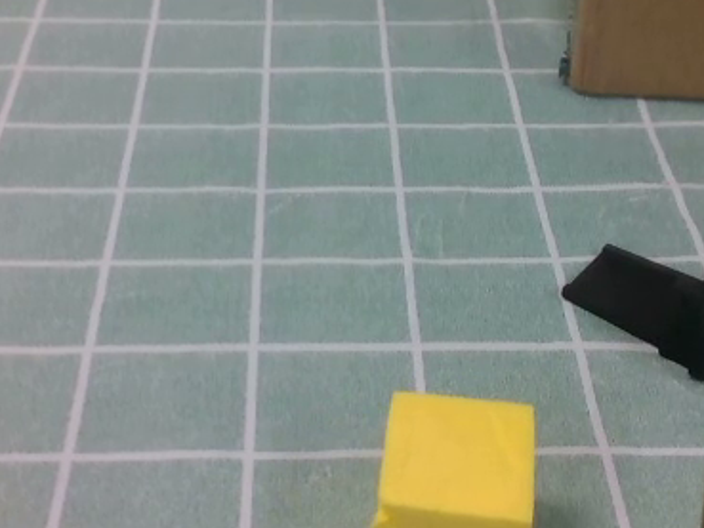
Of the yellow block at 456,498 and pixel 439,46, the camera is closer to the yellow block at 456,498.
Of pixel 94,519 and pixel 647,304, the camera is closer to pixel 94,519.
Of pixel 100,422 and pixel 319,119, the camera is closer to pixel 100,422.
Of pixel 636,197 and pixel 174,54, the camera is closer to pixel 636,197.
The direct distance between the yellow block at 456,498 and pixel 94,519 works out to 10 centimeters.
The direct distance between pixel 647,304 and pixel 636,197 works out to 7 centimeters.
